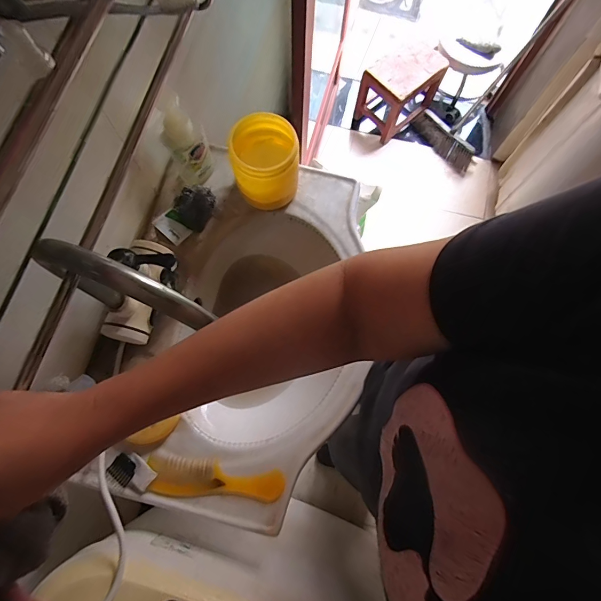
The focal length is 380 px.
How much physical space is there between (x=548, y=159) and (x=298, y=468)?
1291 millimetres

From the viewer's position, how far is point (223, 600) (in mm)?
458

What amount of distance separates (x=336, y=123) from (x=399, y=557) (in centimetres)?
173.4

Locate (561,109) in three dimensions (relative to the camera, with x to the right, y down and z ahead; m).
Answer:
(0.804, -0.589, 1.163)

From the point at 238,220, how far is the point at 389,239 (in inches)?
43.18

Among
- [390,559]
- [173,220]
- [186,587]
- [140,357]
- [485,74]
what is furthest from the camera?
[485,74]

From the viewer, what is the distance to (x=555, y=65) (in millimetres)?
1346

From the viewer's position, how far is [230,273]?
890 millimetres

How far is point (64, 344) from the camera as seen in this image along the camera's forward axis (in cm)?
52.9

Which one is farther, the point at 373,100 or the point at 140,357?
the point at 373,100

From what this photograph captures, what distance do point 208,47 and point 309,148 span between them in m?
0.62

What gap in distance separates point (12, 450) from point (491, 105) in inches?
74.50

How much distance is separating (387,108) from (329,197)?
3.975 ft

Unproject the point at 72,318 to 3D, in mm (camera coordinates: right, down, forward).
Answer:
(-328, 26, 544)

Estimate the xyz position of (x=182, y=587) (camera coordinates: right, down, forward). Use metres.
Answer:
(-0.143, 0.346, 0.456)

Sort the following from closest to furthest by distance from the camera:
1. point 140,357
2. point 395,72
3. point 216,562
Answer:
point 216,562
point 140,357
point 395,72

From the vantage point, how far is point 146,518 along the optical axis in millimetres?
668

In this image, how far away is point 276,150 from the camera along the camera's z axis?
0.67 m

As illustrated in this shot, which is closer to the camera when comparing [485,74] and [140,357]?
[140,357]

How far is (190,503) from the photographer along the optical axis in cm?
54.6

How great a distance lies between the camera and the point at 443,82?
1564 millimetres

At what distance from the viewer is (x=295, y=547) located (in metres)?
0.70

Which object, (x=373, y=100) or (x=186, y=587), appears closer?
(x=186, y=587)
